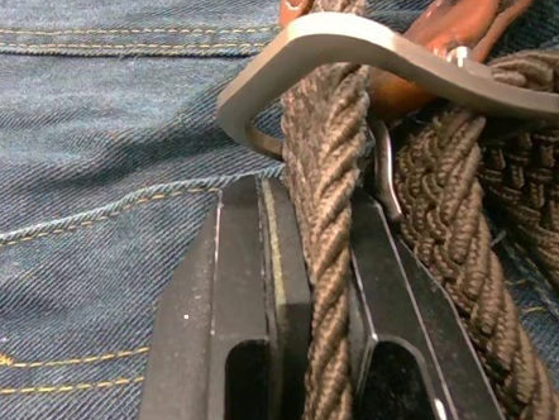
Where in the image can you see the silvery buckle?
(354, 36)

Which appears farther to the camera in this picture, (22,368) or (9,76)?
(9,76)

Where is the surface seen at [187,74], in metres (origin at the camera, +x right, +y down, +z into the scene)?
(-0.027, -0.039, 0.142)

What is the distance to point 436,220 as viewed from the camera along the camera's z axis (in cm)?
7.5

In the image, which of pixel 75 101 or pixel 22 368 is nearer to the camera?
pixel 22 368

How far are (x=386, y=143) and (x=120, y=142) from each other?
0.240 feet

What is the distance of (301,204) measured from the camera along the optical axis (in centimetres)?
7.1

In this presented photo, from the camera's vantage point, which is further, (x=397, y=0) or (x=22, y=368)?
(x=397, y=0)

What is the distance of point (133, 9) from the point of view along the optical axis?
163 mm

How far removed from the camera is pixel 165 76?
14.3 cm

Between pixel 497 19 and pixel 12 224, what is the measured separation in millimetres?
119

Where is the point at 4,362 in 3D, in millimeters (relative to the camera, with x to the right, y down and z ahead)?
(-59, 33, 105)

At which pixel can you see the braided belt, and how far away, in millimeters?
(507,189), 88 millimeters

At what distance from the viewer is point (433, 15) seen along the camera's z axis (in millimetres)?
89

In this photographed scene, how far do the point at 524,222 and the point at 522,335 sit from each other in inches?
1.09

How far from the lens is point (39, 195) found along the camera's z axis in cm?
12.8

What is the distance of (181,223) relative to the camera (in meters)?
0.11

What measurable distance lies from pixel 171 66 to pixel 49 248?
0.06 metres

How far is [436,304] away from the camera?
2.46 inches
